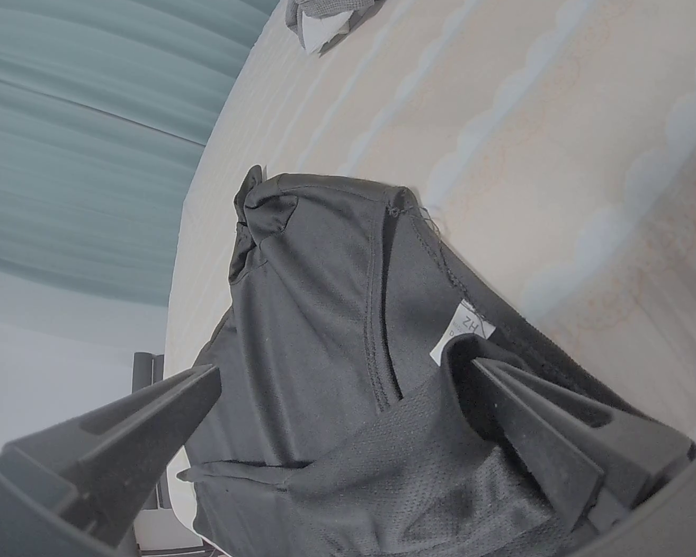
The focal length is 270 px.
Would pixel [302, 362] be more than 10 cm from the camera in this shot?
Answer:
yes
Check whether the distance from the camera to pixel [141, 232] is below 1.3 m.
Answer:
no
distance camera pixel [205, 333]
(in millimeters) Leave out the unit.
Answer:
466
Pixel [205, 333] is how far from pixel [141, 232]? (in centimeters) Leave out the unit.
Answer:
178.1
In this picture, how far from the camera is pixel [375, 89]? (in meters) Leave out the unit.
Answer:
0.186
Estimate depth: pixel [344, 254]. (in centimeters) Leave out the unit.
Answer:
18.2
